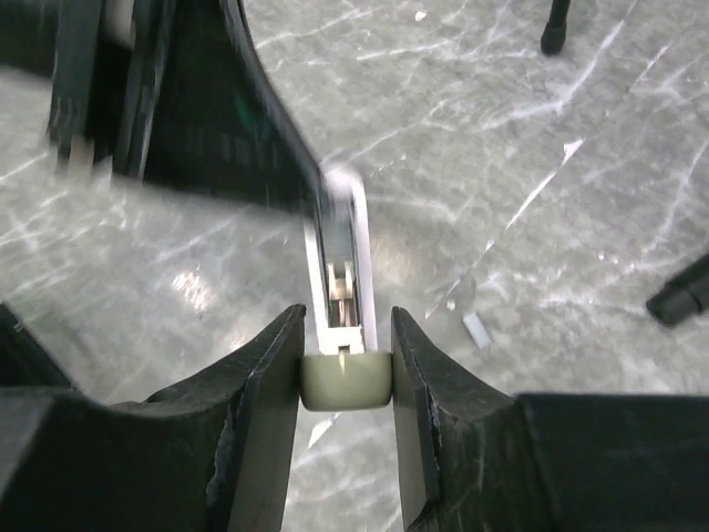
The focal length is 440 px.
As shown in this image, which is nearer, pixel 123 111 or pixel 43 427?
pixel 43 427

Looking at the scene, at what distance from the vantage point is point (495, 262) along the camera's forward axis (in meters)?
0.34

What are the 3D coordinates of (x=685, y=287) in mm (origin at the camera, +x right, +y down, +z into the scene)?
(227, 17, 303)

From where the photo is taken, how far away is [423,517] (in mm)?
77

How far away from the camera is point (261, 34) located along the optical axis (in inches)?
15.65

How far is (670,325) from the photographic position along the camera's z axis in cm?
30.4

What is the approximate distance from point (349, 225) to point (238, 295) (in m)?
0.20

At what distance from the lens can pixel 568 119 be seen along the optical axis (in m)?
0.36

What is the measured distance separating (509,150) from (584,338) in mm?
159

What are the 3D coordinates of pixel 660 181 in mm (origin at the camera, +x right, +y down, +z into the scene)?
(235, -65, 340)

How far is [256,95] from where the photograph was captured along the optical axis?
16.4 centimetres

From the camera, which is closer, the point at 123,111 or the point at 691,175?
the point at 123,111

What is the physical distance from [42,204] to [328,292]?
349 millimetres

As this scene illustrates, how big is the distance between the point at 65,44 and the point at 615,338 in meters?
0.36

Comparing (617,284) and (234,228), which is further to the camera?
(234,228)

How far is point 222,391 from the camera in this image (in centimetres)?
7.8

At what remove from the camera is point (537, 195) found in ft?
1.14

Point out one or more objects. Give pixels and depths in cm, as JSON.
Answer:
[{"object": "metal staple channel", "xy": [341, 261], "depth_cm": 18.2}]
